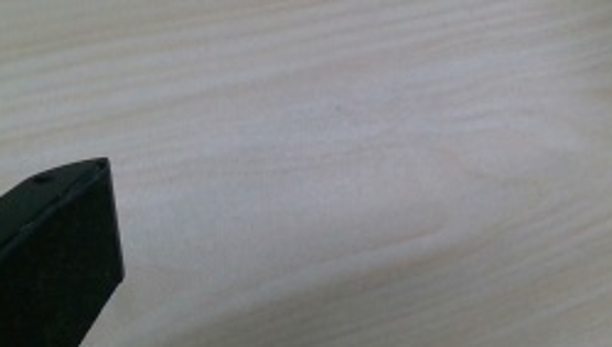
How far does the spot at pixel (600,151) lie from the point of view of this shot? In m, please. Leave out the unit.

0.158

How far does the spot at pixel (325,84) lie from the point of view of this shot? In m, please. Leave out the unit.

0.166

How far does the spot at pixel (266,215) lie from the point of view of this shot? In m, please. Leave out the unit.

0.151

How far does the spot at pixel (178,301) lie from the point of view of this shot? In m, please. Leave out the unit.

0.144

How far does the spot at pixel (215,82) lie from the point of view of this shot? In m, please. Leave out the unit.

0.166

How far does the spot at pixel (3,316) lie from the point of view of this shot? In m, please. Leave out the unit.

0.064

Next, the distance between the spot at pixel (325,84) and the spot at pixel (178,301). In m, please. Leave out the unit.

0.077

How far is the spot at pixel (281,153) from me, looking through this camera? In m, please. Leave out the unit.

0.158

